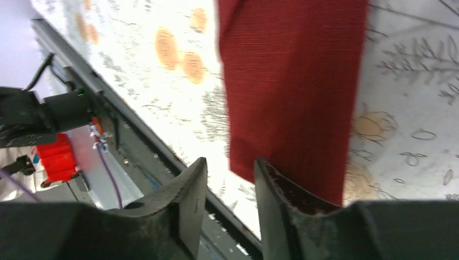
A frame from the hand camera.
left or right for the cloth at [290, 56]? Right
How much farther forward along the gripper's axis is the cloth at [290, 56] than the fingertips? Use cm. 3.8 cm
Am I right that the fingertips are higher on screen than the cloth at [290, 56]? No
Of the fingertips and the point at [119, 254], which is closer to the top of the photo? The fingertips
